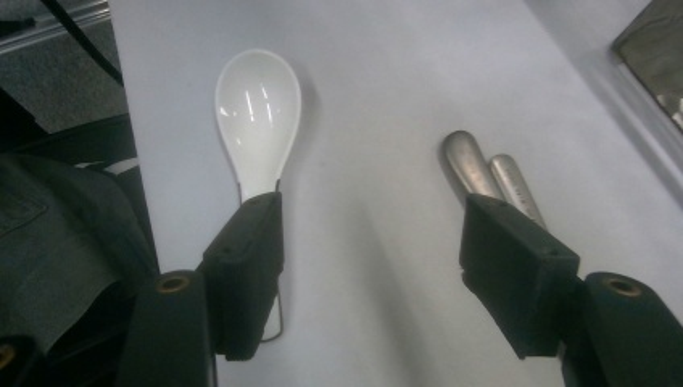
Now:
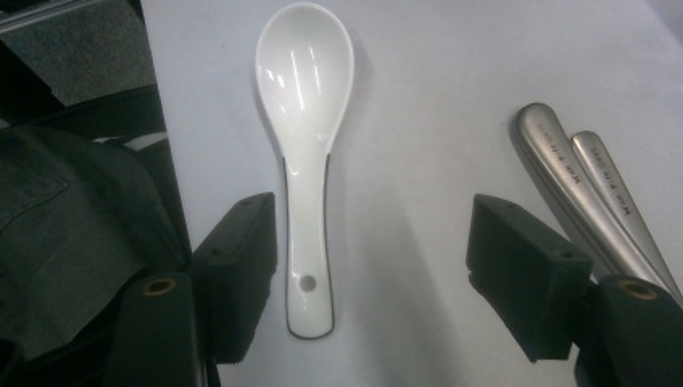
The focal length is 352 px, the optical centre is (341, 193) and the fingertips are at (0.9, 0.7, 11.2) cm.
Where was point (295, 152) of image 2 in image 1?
[249, 177]
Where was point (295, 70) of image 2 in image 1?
[250, 106]
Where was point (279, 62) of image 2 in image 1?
[236, 99]
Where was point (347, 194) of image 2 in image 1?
[296, 213]
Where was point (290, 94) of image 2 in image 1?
[246, 126]
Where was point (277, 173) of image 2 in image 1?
[235, 196]
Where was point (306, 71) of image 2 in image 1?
[260, 107]
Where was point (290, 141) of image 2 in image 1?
[245, 167]
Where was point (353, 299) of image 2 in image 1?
[302, 304]
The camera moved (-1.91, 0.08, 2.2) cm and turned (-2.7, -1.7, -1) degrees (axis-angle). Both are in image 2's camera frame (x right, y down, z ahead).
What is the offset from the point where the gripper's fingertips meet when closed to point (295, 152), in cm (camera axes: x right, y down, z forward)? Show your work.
In image 1: (249, 177)
Lens distortion: small
Without the rotation = (249, 177) rotated by (2.7, 1.7, 1) degrees = (260, 159)
Disparity in x = 260 − 295 = -35 px
Pixels from centre = 260 − 341 = -81 px
Depth = (focal length × move right − pixels from centre × move ahead) ÷ disparity = (352 × (-1.91) − (-81) × 2.2) ÷ (-35) = (-672.32 − (-178.2)) ÷ (-35) = -494.12 ÷ (-35) = 14.1 cm
Right of the camera = (x − centre x) × depth ÷ focal length = (295 − 341) × 14.1 ÷ 352 = -1.8 cm
Down from the camera = (y − centre y) × depth ÷ focal length = (152 − 193) × 14.1 ÷ 352 = -1.6 cm
From the fingertips = (right, down, depth) − fingertips = (-1.8, -1.6, 14.1) − (0.9, 0.7, 11.2) = (-2.7, -2.3, 2.9) cm
Is that point where the fingertips would close? no
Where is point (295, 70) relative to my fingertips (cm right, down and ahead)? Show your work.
In image 1: (250, 106)
Lens distortion: small
Without the rotation = (250, 106) rotated by (2.7, 1.7, 1) degrees = (262, 87)
Disparity in x = 262 − 295 = -33 px
Pixels from centre = 262 − 341 = -79 px
Depth = (focal length × move right − pixels from centre × move ahead) ÷ disparity = (352 × (-1.91) − (-79) × 2.2) ÷ (-33) = (-672.32 − (-173.8)) ÷ (-33) = -498.52 ÷ (-33) = 15.1 cm
Right of the camera = (x − centre x) × depth ÷ focal length = (295 − 341) × 15.1 ÷ 352 = -2.0 cm
Down from the camera = (y − centre y) × depth ÷ focal length = (70 − 193) × 15.1 ÷ 352 = -5.3 cm
From the fingertips = (right, down, depth) − fingertips = (-2.0, -5.3, 15.1) − (0.9, 0.7, 11.2) = (-2.9, -6.0, 3.9) cm
Is that point where the fingertips would close? no
